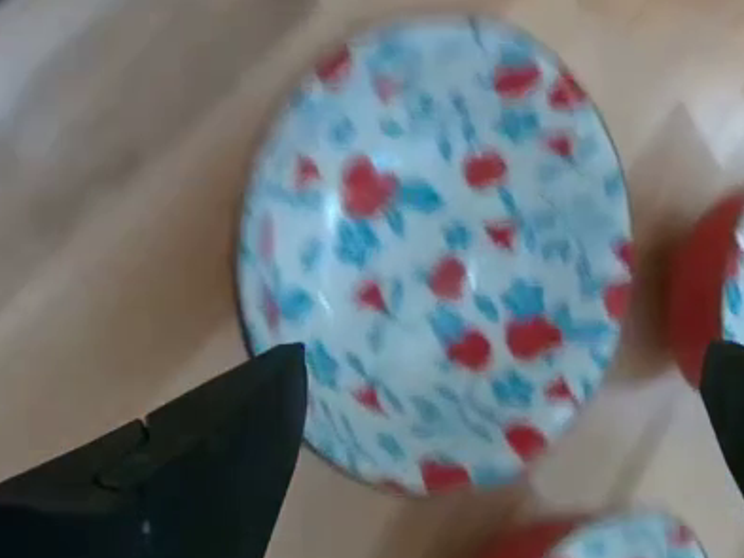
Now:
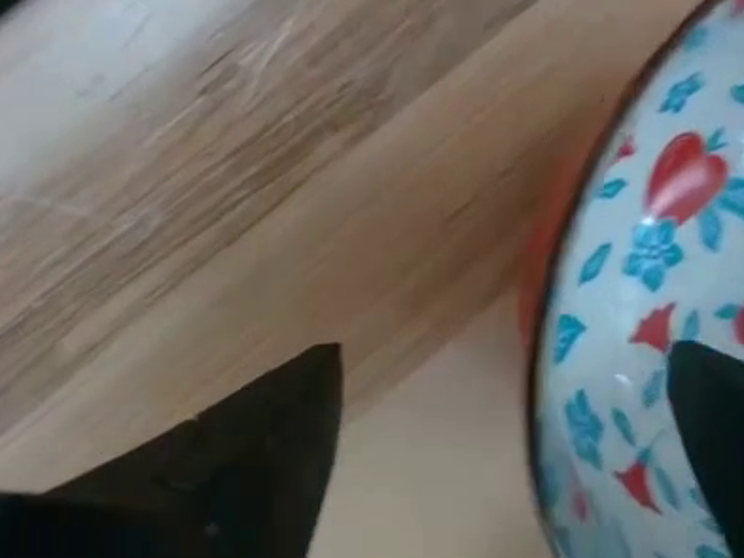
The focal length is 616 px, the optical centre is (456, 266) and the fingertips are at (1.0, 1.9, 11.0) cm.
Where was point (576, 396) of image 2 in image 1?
[315, 346]
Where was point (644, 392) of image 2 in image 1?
[369, 338]
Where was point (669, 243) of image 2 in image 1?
[365, 231]
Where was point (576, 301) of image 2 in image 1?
[303, 280]
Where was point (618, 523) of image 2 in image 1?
[346, 419]
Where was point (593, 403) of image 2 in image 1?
[329, 350]
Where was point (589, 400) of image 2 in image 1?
[326, 348]
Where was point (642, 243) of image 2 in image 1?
[346, 235]
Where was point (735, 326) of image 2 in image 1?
[428, 283]
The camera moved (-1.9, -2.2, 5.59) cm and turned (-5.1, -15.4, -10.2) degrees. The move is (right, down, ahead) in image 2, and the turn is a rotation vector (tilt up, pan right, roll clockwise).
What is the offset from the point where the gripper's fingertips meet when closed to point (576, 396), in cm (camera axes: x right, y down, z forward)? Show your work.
Match in image 1: (315, 346)
Lens distortion: small
Corrected for the turn = (315, 346) rotated by (5.1, 15.4, 10.2) degrees = (476, 278)
Disparity in y = 278 − 396 = -118 px
Pixels from centre = 278 − 266 = 12 px
Depth = (focal length × move down − pixels from centre × move ahead) / disparity = (616 × (-2.2) − 12 × 5.59) / (-118) = (-1355.2 − 67.08) / (-118) = -1422.28 / (-118) = 12.1 cm
Right of the camera = (x − centre x) × depth / focal length = (576 − 456) × 12.1 / 616 = 2.4 cm
Down from the camera = (y − centre y) × depth / focal length = (396 − 266) × 12.1 / 616 = 2.6 cm
From the fingertips = (right, down, depth) − fingertips = (2.4, 2.6, 12.1) − (1.0, 1.9, 11.0) = (1.4, 0.7, 1.1) cm
Between the fingers? maybe
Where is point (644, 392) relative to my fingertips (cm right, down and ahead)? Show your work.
Match in image 1: (369, 338)
Lens distortion: small
Corrected for the turn = (369, 338) rotated by (5.1, 15.4, 10.2) degrees = (528, 281)
Disparity in x = 528 − 644 = -116 px
Pixels from centre = 528 − 456 = 72 px
Depth = (focal length × move right − pixels from centre × move ahead) / disparity = (616 × (-1.9) − 72 × 5.59) / (-116) = (-1170.4 − 402.48) / (-116) = -1572.88 / (-116) = 13.6 cm
Right of the camera = (x − centre x) × depth / focal length = (644 − 456) × 13.6 / 616 = 4.2 cm
Down from the camera = (y − centre y) × depth / focal length = (392 − 266) × 13.6 / 616 = 2.8 cm
From the fingertips = (right, down, depth) − fingertips = (4.2, 2.8, 13.6) − (1.0, 1.9, 11.0) = (3.2, 0.9, 2.6) cm
Between the fingers? no
